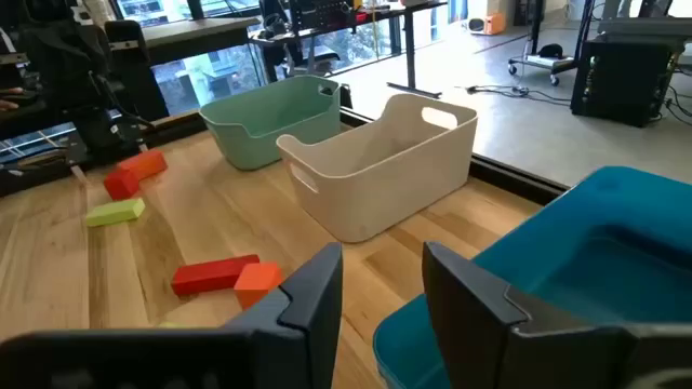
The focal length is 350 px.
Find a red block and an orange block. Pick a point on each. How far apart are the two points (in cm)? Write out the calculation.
Red block: at (202, 277), depth ≈ 31.7 cm
Orange block: at (261, 279), depth ≈ 28.0 cm
Gap across the image ≈ 6.3 cm
Depth gap = 31.7 − 28.0 = 3.7 cm
Distance = √(gap across the image² + depth gap²) = √(6.3² + 3.7²) = 7.3 cm
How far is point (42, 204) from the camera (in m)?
0.517
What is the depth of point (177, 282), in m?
0.314
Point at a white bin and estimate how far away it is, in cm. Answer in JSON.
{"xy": [371, 174], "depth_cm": 30.7}
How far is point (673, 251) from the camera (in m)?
0.269
